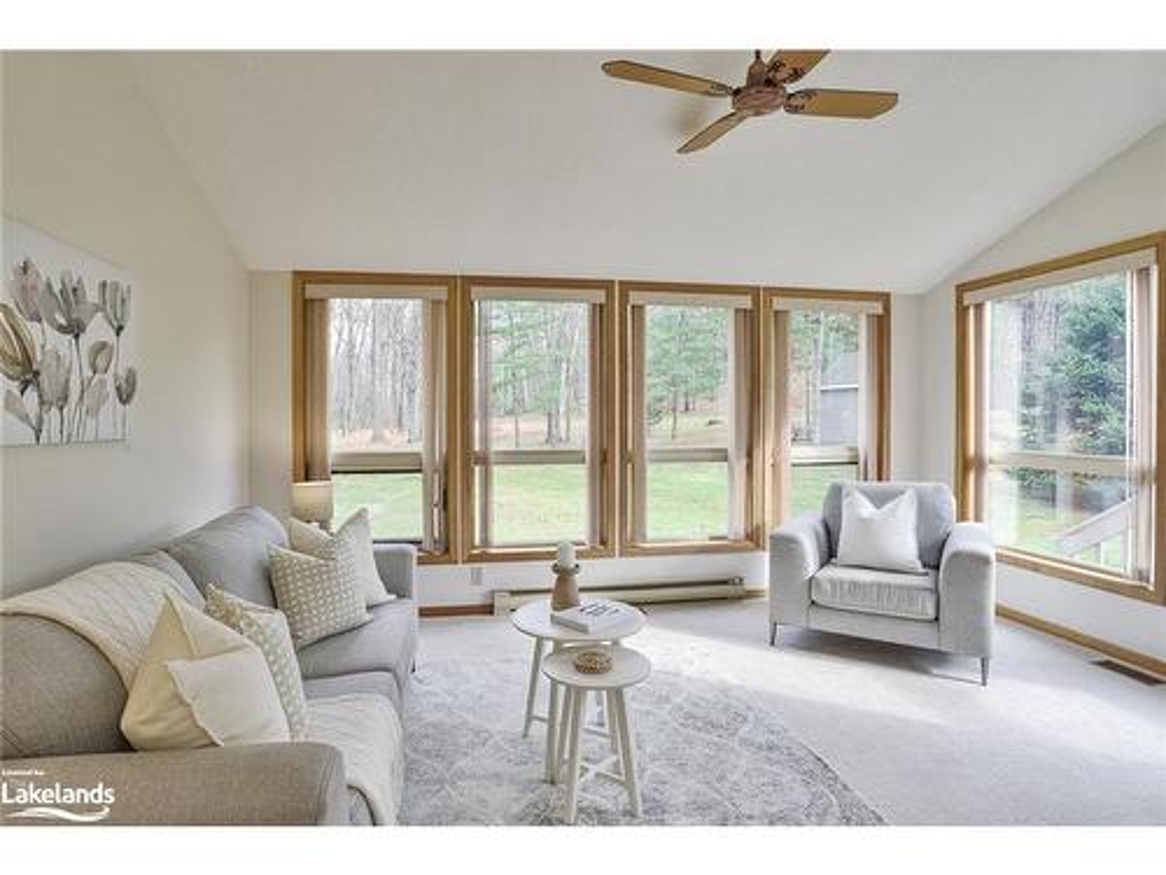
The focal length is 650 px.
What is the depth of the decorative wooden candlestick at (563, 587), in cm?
244.7
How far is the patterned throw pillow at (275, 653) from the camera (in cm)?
162.4
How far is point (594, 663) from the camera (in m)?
2.004
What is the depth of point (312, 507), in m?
3.444
